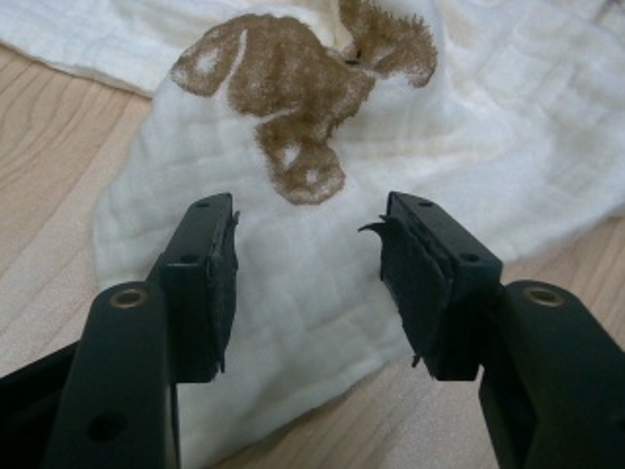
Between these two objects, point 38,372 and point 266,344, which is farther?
point 266,344

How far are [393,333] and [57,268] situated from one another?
0.09 metres

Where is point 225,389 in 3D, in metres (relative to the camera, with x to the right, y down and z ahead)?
(-0.022, 0.038, 0.103)

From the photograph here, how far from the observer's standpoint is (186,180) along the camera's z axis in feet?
0.36

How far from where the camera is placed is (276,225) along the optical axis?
109 mm

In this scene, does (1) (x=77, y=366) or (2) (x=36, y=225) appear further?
(2) (x=36, y=225)

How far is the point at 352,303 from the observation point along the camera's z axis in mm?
104

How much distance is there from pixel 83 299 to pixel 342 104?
0.09m

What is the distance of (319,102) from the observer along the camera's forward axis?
122 mm

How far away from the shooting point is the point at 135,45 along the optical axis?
139 mm

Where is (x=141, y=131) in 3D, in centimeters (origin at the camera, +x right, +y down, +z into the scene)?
(-5.2, -3.1, 12.4)

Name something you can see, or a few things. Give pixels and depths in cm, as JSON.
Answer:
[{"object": "cloth", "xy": [454, 127], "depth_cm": 13.3}]

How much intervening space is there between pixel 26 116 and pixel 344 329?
4.53 inches

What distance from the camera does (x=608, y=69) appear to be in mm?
141

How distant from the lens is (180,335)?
7.2cm

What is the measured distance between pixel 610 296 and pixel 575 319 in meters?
0.08

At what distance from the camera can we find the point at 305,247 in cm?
10.7

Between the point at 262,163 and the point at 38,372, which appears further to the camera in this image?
the point at 262,163
